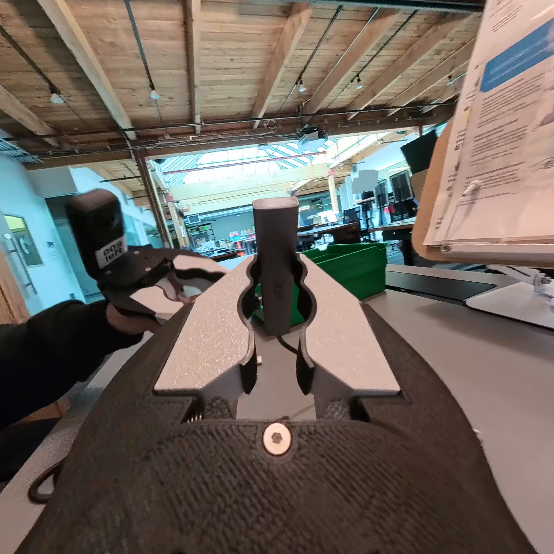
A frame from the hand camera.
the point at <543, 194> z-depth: 23.9 centimetres
